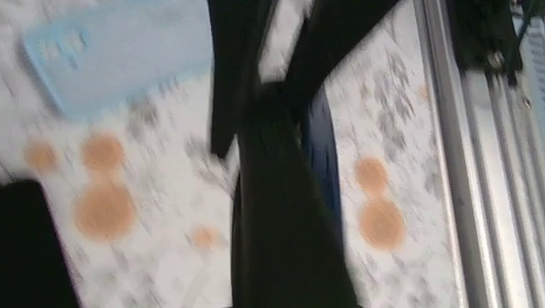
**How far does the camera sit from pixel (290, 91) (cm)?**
Depth: 11.7 centimetres.

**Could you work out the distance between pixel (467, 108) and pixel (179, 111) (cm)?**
My estimate is 25.9 centimetres.

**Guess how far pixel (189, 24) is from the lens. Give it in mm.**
406 millimetres, roughly.

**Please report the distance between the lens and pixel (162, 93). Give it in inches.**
It's about 14.9 inches away.

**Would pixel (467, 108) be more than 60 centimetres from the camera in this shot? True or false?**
False

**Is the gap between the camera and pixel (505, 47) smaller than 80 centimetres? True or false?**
True

